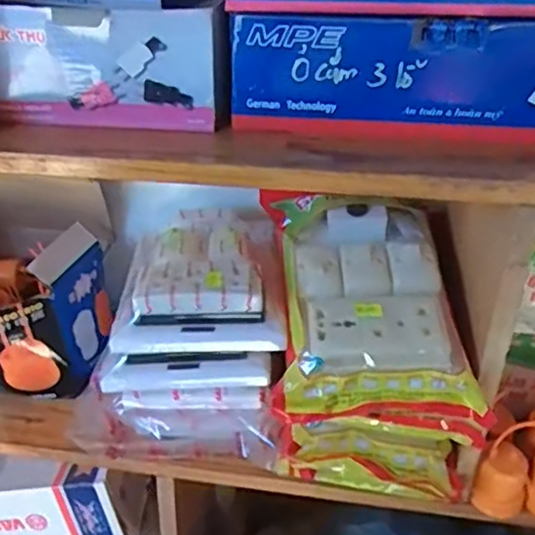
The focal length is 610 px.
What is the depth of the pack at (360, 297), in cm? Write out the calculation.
Edge pixels: (343, 197), (343, 415)
True size ≈ 18.0 cm
Size in the image = 415 - 197 = 218 px
Depth = focal length * true size / size in the image = 610 * 18.0 / 218 = 50.4 cm
